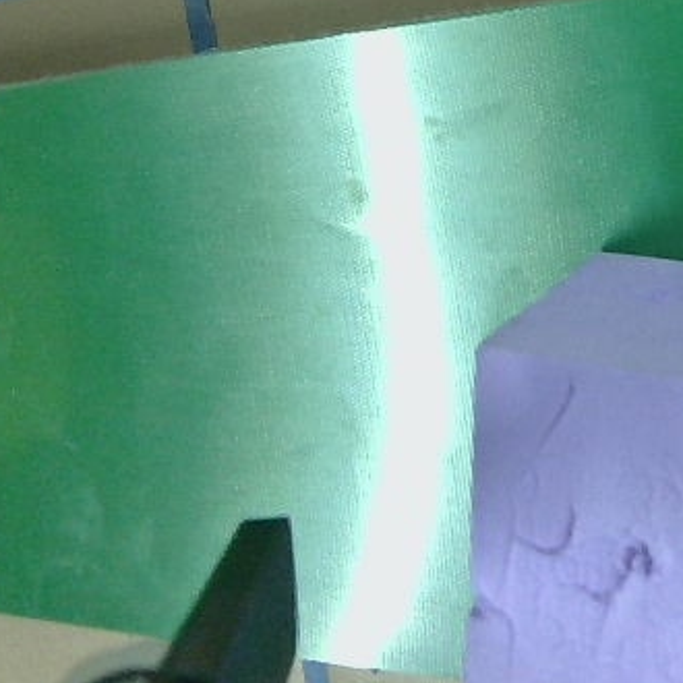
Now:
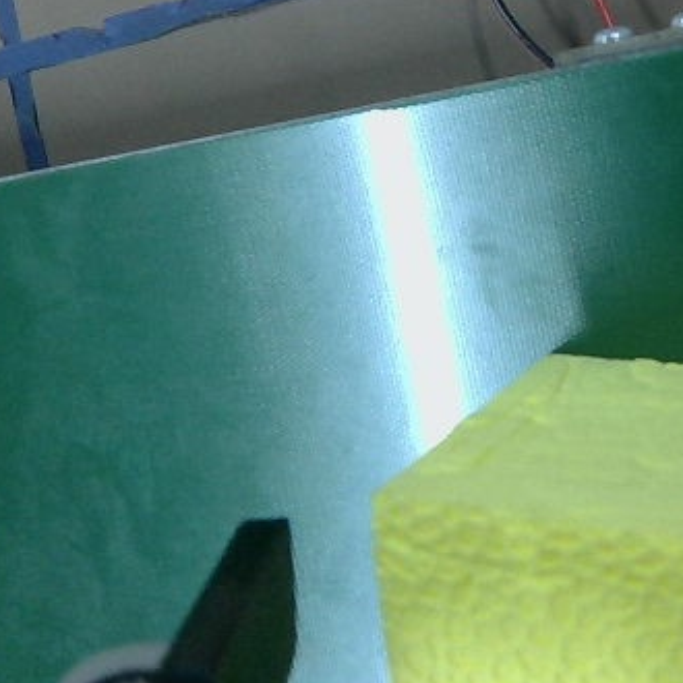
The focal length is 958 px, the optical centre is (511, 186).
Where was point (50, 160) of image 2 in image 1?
[222, 47]
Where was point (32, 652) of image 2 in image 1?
hidden
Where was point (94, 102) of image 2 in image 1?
out of view
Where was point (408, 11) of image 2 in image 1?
out of view
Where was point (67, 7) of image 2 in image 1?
out of view
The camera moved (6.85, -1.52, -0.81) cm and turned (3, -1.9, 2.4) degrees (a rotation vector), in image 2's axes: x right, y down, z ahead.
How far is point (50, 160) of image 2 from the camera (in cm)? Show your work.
Match in image 1: (222, 47)
Lens distortion: small
Corrected for the turn = (222, 47) rotated by (-3, 1.9, -2.4) degrees = (253, 110)
Disparity in x = 253 - 50 = 203 px
Pixels from centre = 253 - 511 = -258 px
Depth = (focal length · move right - pixels from centre · move ahead) / disparity = (958 · 6.85 - (-258) · (-0.81)) / 203 = (6562.3 - 208.98) / 203 = 6353.32 / 203 = 31.3 cm
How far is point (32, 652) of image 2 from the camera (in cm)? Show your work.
Match in image 1: hidden, so can't triangulate
Depth by eye ≈ 24.3 cm
